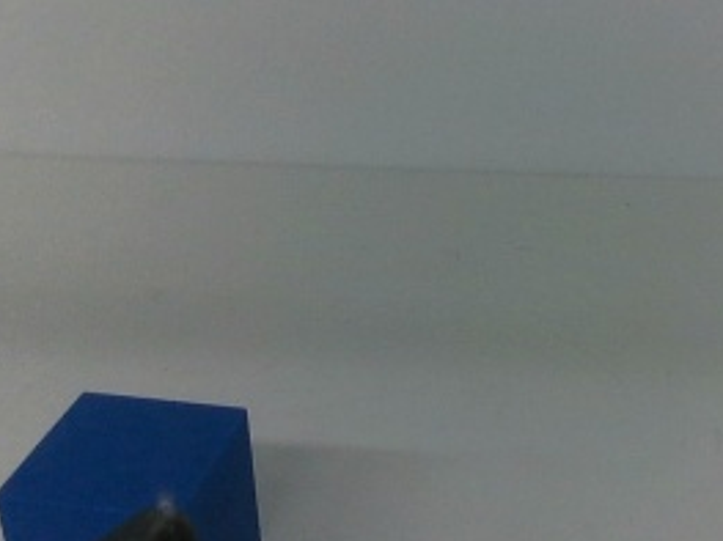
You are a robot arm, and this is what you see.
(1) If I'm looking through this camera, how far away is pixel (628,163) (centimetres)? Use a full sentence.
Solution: The distance from the camera to pixel (628,163) is 63.8 cm.
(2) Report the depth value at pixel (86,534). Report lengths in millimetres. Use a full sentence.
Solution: Along the camera's viewing axis, pixel (86,534) is 336 mm out.
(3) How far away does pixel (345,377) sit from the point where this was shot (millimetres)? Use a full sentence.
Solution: Measured from the camera, pixel (345,377) is 478 mm away.
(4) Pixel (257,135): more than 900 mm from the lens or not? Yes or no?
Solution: No
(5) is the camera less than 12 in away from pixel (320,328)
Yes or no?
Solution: No
